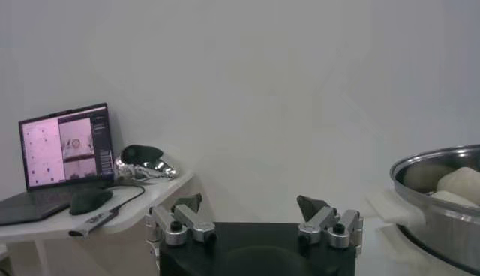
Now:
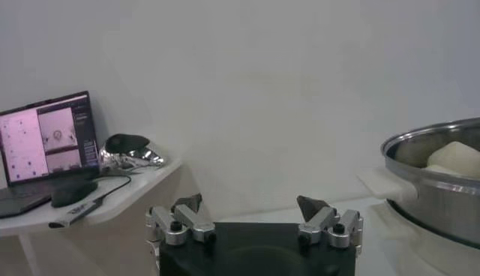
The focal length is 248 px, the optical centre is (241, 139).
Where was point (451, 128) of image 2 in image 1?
[461, 153]
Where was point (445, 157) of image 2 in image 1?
[454, 183]
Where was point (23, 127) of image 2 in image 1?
[45, 135]
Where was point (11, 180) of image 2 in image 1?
[30, 185]
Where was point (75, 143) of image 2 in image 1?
[92, 152]
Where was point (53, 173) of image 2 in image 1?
[70, 180]
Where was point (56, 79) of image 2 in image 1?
[77, 91]
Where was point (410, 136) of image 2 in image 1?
[419, 159]
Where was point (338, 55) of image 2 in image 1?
[349, 76]
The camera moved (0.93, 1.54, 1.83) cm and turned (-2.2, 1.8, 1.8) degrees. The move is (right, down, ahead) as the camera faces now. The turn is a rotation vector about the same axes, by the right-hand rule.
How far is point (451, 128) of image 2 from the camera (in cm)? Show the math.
In image 1: (461, 153)
Lens distortion: small
Corrected for the turn = (461, 153) rotated by (2.2, -1.8, -1.8) degrees = (447, 137)
Disparity in y = 137 − 128 = 9 px, too small to triangulate
Depth ≈ 42.0 cm
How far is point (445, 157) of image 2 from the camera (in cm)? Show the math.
In image 1: (454, 183)
Lens distortion: small
Corrected for the turn = (454, 183) rotated by (2.2, -1.8, -1.8) degrees = (441, 166)
Disparity in y = 166 − 157 = 9 px, too small to triangulate
Depth ≈ 38.7 cm
